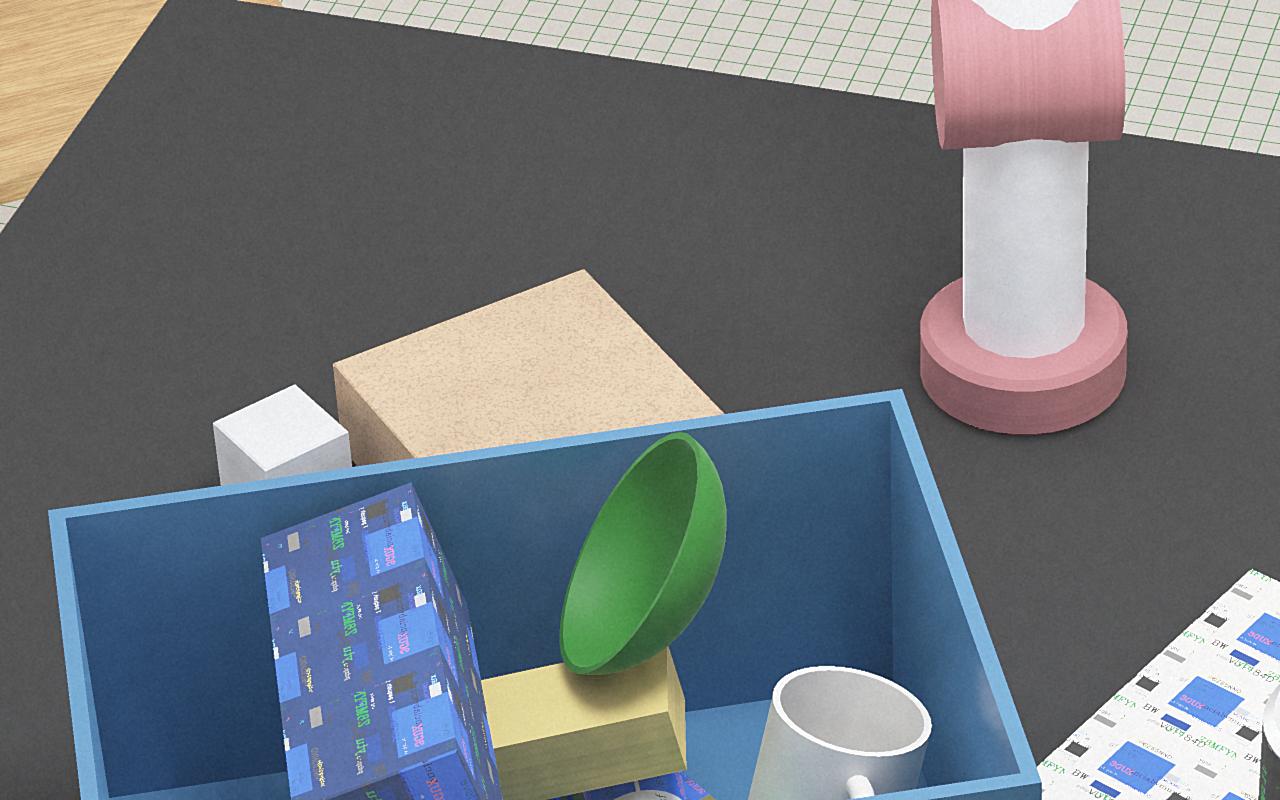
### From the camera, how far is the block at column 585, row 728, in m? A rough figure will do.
~1.9 metres

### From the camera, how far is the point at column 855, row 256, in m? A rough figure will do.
~2.4 metres

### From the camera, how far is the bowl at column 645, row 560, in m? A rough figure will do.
~2.0 metres

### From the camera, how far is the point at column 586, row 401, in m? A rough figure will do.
~2.2 metres

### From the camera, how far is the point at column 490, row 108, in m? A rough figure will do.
~2.5 metres

